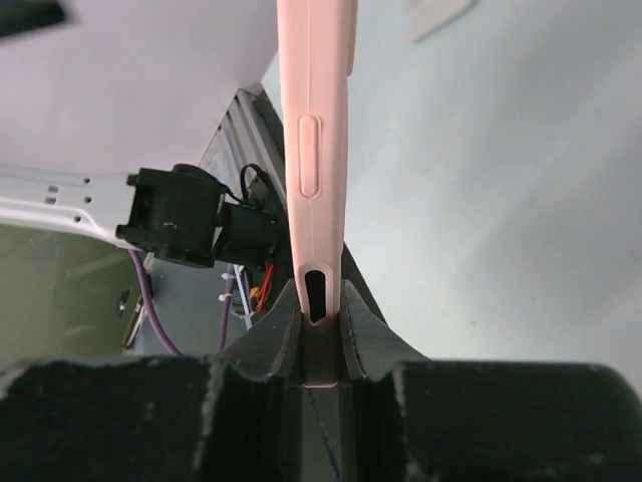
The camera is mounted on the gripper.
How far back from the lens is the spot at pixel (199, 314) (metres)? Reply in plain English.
The camera sees the spot at pixel (199, 314) at a depth of 0.564 m.
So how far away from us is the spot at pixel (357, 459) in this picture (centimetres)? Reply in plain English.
The camera is separated from the spot at pixel (357, 459) by 6.8 cm.
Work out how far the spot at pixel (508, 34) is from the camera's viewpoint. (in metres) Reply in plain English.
From the viewpoint of this photo, the spot at pixel (508, 34) is 0.269 m away.
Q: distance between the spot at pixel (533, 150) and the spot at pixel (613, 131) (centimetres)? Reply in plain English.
A straight line from the spot at pixel (533, 150) to the spot at pixel (613, 131) would be 4.1 cm long.
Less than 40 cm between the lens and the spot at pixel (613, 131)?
yes
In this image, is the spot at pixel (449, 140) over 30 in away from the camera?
no
